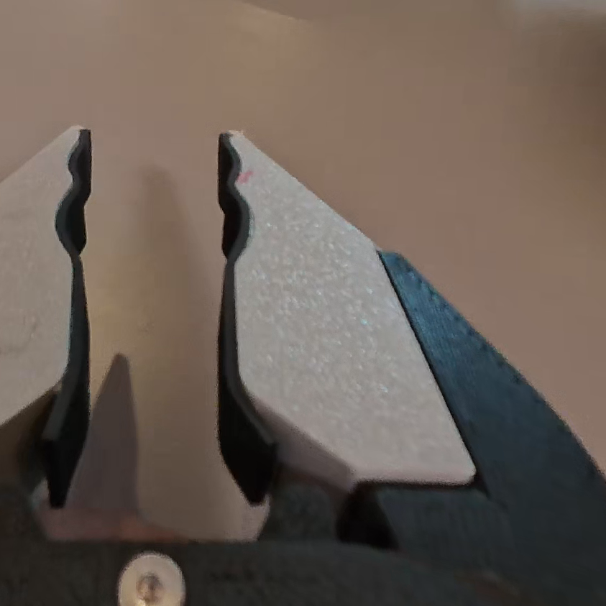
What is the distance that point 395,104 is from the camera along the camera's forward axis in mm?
276

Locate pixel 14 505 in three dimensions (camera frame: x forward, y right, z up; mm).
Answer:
(59, -30, -21)

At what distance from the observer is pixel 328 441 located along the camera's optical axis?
73 mm

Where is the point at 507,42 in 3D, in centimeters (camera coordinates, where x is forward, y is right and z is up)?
(31.7, 10.4, 13.8)

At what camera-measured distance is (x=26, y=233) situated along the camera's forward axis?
0.09 m

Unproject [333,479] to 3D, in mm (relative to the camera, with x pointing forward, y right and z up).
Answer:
(71, 2, -19)

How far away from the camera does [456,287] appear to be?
237 millimetres

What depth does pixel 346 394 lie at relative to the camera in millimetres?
78

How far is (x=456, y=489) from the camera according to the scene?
7.3 centimetres

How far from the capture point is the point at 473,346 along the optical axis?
0.09m

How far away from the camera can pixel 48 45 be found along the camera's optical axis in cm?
24.3

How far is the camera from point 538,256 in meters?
0.25
